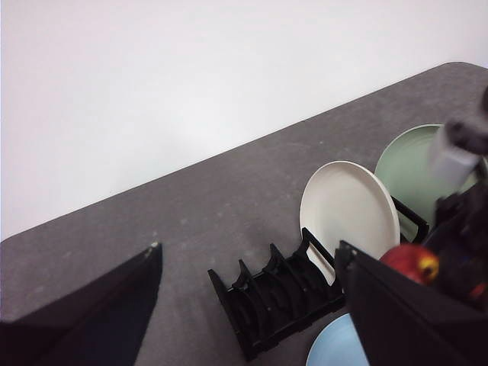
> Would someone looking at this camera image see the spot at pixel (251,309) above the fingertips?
No.
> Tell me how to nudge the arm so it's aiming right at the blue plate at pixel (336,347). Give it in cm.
11.9 cm to the right, 30.6 cm down.
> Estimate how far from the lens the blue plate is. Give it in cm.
47.7 cm.
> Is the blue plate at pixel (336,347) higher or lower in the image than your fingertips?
Lower.
